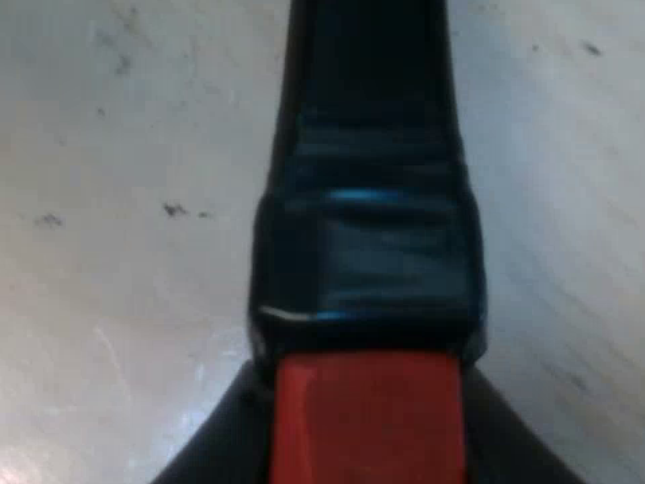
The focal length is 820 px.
The distance from the camera to the surface at x=575, y=254 is 17.9 cm.
Measured point to point, the surface at x=452, y=315 and the surface at x=226, y=257 are 9.6 cm apart.
Given the surface at x=410, y=347 and the surface at x=204, y=202, the farther one from the lens is the surface at x=204, y=202.
The distance between the lens and the surface at x=226, y=257 is 17.7 cm.
A straight line from the surface at x=311, y=363 to the surface at x=575, y=254 would be 10.8 cm long.
The surface at x=432, y=35 appears at a camera distance of 10.7 cm.
The surface at x=452, y=315 sits 8.8 cm from the camera.
A straight line from the surface at x=432, y=35 to the surface at x=204, y=202 would be 8.6 cm long.
